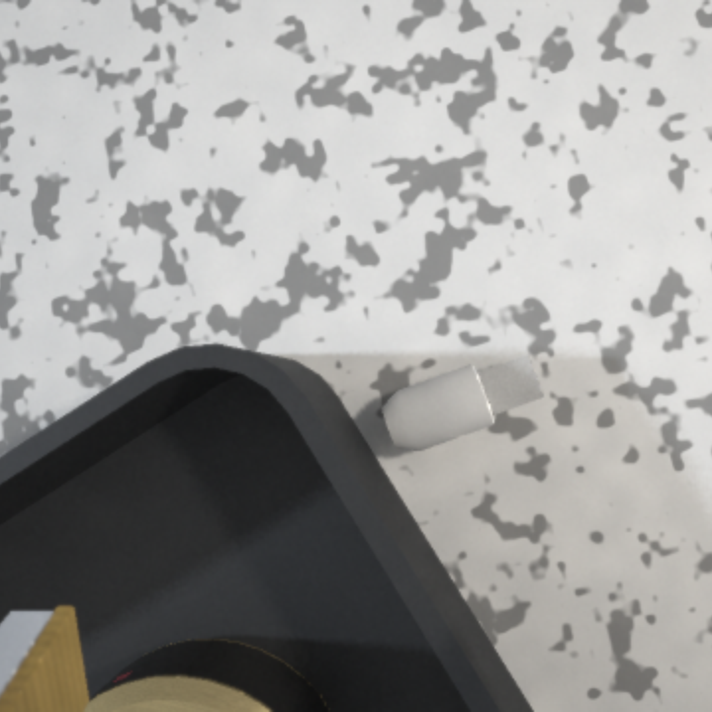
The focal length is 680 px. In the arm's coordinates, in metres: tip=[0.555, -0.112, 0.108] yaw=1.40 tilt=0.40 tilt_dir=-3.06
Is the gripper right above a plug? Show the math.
Plug: pixel (457, 402)
Going straight down, the gripper lands at: (434, 519)
Offset right in the picture ≈ 0.006 m
Offset up in the picture ≈ 0.036 m
Picture right, in the arm's axes = (cos(yaw), sin(yaw)) = (cos(1.40), sin(1.40)) = (0.170, 0.985)
Picture up, in the arm's axes = (-sin(yaw), cos(yaw)) = (-0.985, 0.170)
Move = offset right * picture right + offset up * picture up = 0.006 * (0.170, 0.985) + 0.036 * (-0.985, 0.170) = (-0.034, 0.012) m
New position = tip + move = (0.555, -0.112) + (-0.034, 0.012) = (0.521, -0.100) m
Distance to move = sqrt((-0.034)^2 + 0.012^2) = 0.036 m
Lined up (within 0.02 m)? 0.036 >= 0.02, so no
